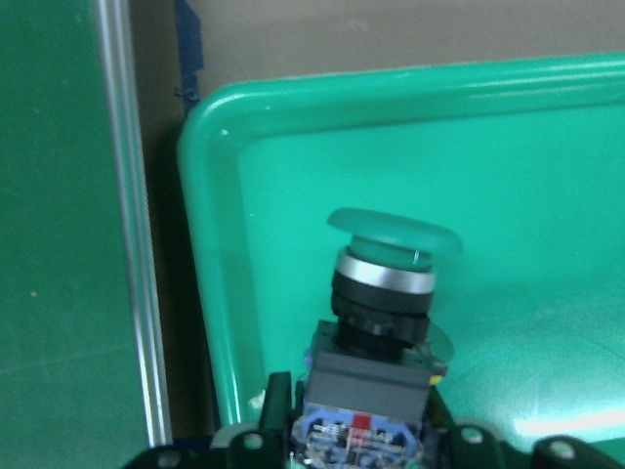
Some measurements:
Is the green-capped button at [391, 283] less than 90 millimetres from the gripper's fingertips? Yes
